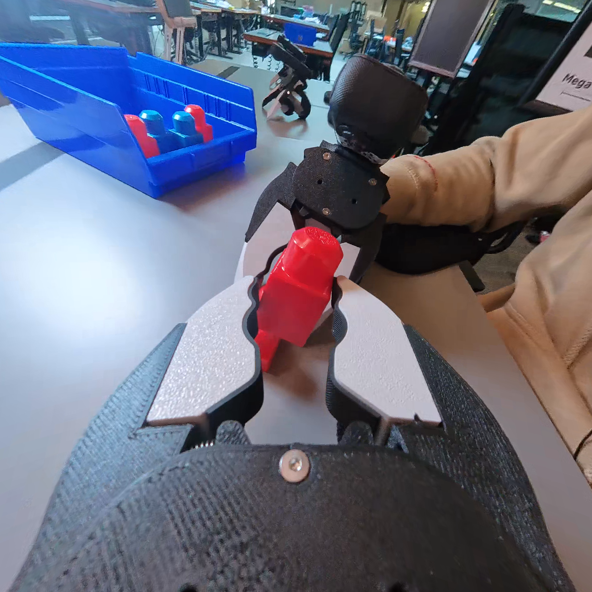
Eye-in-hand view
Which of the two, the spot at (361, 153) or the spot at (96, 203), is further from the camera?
The spot at (96, 203).

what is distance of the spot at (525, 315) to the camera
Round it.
Approximately 26 cm.

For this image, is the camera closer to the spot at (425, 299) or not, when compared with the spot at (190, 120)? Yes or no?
Yes.

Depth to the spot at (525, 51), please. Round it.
Approximately 62 cm.

